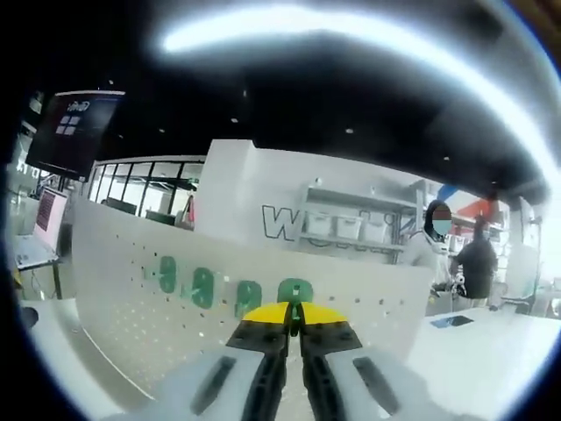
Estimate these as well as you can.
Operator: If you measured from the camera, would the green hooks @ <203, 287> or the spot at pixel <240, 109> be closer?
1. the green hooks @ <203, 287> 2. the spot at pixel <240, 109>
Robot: 1
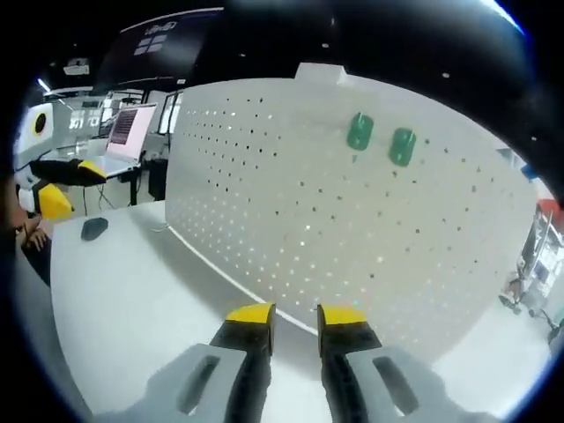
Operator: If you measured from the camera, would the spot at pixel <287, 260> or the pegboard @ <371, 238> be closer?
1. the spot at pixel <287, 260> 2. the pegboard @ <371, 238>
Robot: 2
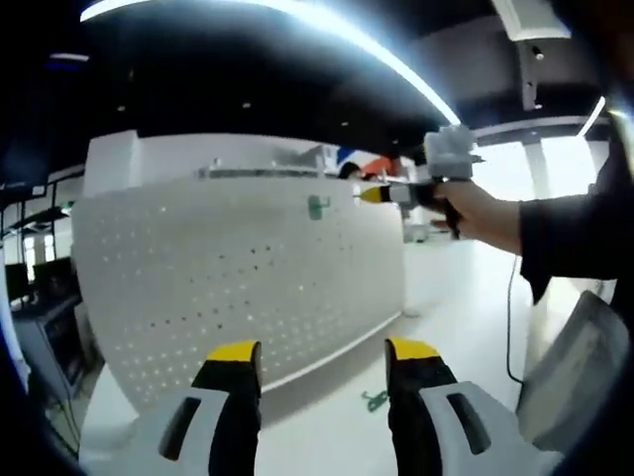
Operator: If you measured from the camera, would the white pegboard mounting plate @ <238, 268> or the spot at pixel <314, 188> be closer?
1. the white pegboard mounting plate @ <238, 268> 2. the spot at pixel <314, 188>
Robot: 1
